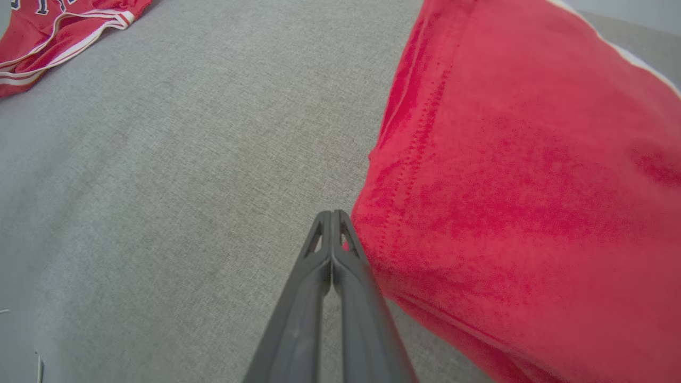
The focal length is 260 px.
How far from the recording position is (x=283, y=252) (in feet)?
0.460

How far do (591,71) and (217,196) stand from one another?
0.618 feet

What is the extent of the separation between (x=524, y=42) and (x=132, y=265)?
0.763 feet

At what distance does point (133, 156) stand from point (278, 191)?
12.2cm

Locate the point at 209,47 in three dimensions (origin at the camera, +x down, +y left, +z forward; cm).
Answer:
(-14.2, 11.3, 21.7)

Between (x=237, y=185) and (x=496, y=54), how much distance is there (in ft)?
0.480

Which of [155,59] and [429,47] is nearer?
[429,47]

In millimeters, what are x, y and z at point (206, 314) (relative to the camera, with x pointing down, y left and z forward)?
(55, 73, 138)

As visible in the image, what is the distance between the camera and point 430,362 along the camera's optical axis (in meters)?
0.113

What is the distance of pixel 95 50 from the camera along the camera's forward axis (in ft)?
0.841

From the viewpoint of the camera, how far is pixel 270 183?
6.13 inches

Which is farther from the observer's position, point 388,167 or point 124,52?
point 124,52

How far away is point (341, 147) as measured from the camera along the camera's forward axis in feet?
0.515

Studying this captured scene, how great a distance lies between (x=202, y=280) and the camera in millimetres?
144

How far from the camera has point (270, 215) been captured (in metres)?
0.149

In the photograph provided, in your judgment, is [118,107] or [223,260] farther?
[118,107]

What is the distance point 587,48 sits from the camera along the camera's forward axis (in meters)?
0.096

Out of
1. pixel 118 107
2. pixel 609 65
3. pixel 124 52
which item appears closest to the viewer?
pixel 609 65

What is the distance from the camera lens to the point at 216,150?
171 mm

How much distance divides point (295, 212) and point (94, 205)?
0.502 feet

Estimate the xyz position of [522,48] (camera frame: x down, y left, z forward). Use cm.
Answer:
(-6.4, -7.1, 9.8)

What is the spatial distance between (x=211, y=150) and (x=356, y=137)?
9.7 cm

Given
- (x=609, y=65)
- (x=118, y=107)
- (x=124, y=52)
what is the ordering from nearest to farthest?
(x=609, y=65) < (x=118, y=107) < (x=124, y=52)
